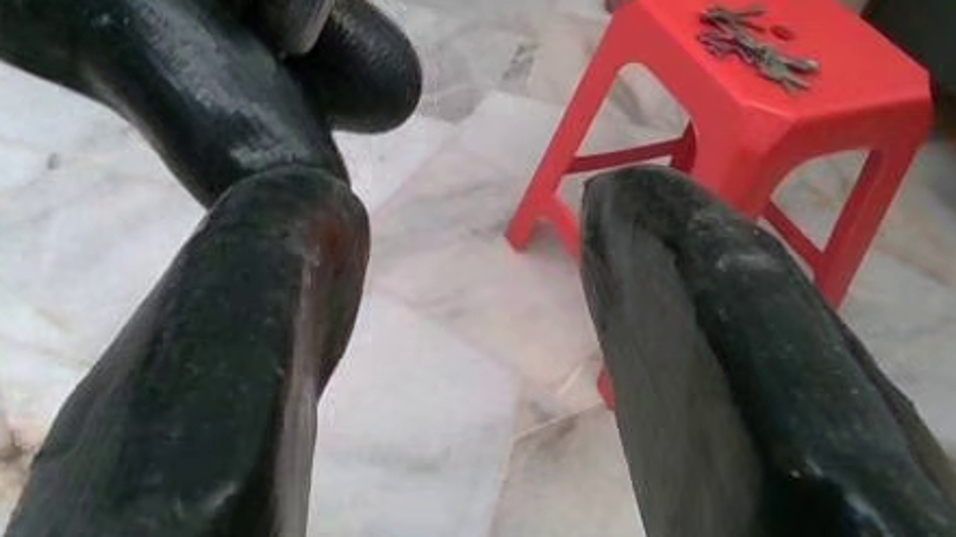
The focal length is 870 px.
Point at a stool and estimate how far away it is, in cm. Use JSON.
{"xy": [752, 131], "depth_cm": 84.6}
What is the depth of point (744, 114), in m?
0.844
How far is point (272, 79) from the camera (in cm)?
11.6
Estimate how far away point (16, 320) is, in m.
1.039
